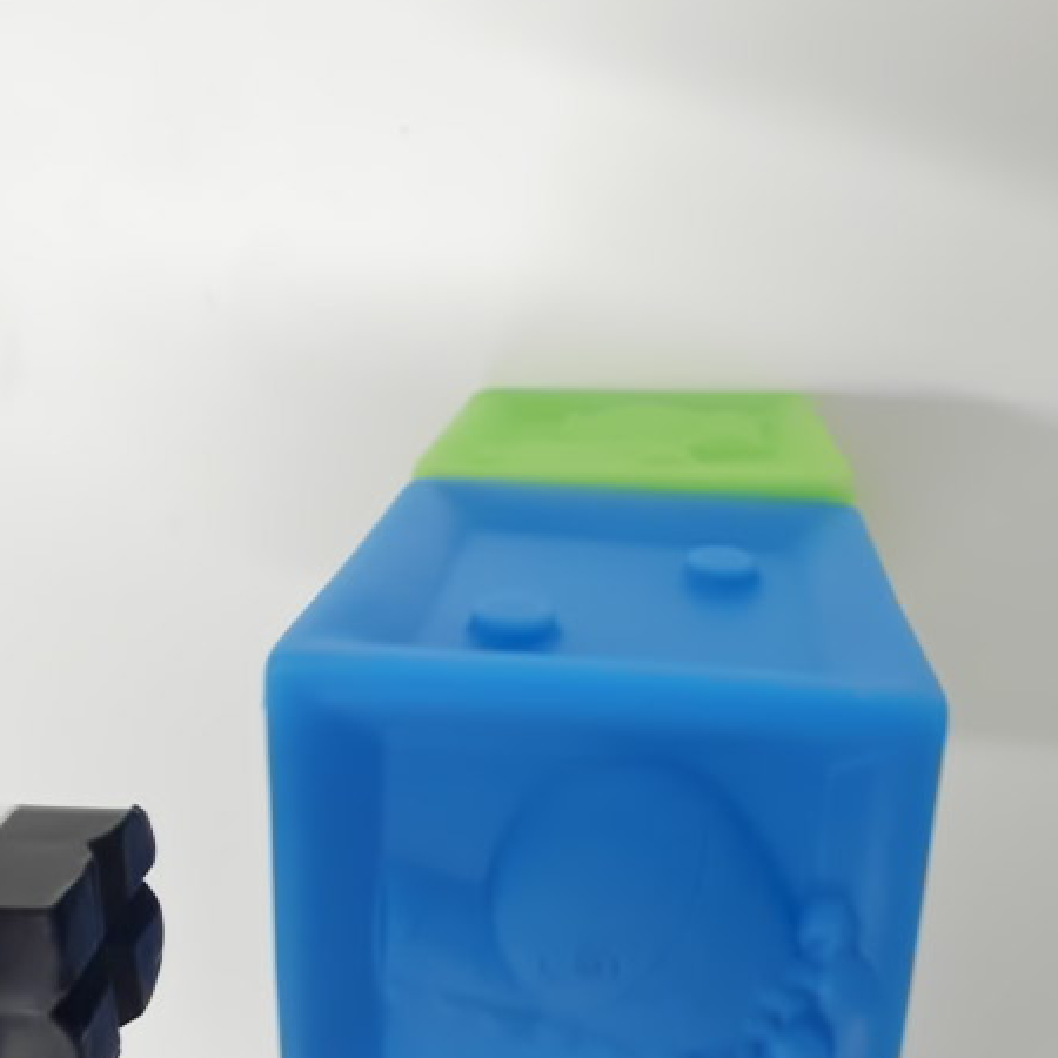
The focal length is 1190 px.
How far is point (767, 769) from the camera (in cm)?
9.6
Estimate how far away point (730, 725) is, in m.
0.095
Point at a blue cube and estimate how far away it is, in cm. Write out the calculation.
Location: (605, 741)
Opposite edges: (273, 787), (934, 787)
Apparent size = 934 - 273 = 661 px
Physical size ≈ 5.3 cm
Distance from the camera = focal length * physical size / apparent size = 1190 * 5.3 / 661 = 9.5 cm
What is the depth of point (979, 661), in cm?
20.4
